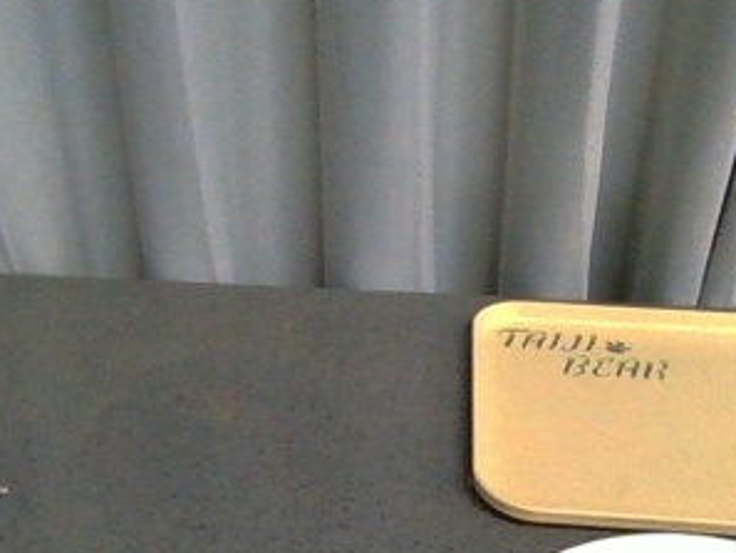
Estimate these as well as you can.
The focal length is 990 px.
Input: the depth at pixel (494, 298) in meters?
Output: 0.723 m
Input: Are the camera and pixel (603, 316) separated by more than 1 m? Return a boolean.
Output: false
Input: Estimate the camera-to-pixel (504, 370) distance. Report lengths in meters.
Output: 0.622 m
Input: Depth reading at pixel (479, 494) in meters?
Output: 0.501 m
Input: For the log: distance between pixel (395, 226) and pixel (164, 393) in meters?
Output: 0.195 m
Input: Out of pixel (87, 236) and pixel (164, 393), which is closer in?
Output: pixel (164, 393)
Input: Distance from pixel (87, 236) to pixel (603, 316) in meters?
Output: 0.376 m
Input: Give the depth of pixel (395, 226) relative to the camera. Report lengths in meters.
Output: 0.684 m
